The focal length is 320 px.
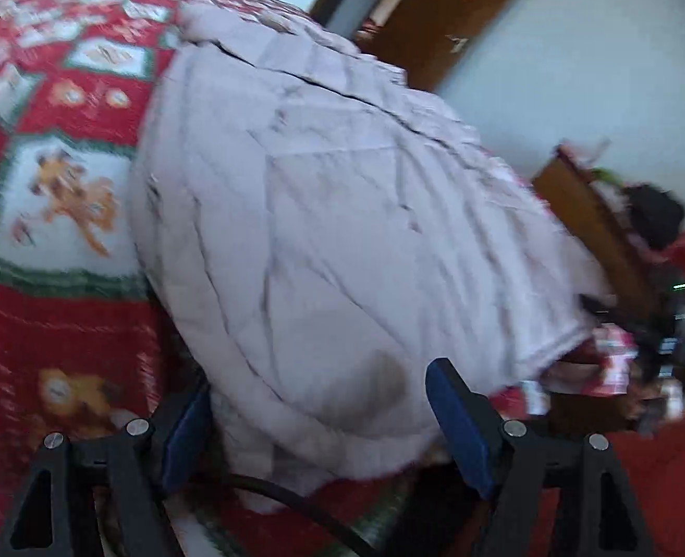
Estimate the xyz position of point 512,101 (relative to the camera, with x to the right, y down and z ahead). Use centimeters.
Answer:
(114.6, -115.6, 167.8)

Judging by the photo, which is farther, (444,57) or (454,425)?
(444,57)

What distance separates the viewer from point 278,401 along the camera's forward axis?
10.4cm

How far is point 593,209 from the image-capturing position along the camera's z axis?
3.285 ft

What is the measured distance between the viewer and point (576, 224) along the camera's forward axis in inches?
41.75

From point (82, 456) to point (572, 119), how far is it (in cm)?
224.1

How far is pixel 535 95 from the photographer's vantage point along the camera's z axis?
1.550 metres

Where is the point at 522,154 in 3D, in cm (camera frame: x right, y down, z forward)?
(114.4, -77.5, 169.3)

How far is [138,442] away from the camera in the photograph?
6.2 centimetres

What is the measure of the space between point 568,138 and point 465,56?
1.012 metres

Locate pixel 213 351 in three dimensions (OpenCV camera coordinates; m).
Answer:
(-0.044, 0.025, 0.101)

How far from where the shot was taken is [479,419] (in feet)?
0.268

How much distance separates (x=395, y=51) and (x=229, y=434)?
116.27 inches

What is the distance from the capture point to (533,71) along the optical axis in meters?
1.518

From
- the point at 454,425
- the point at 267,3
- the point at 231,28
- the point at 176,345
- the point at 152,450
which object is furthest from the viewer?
the point at 267,3

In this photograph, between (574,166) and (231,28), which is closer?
(231,28)

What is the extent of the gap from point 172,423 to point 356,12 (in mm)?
4778

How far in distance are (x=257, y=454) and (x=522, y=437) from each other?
0.087 meters

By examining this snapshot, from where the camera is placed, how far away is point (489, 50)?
171.0 cm

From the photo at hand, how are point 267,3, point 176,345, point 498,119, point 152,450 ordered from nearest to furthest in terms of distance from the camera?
point 152,450 → point 176,345 → point 267,3 → point 498,119

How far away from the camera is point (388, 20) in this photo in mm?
2230

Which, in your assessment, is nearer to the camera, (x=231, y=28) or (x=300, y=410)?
(x=300, y=410)

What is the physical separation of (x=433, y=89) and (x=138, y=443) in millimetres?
2542
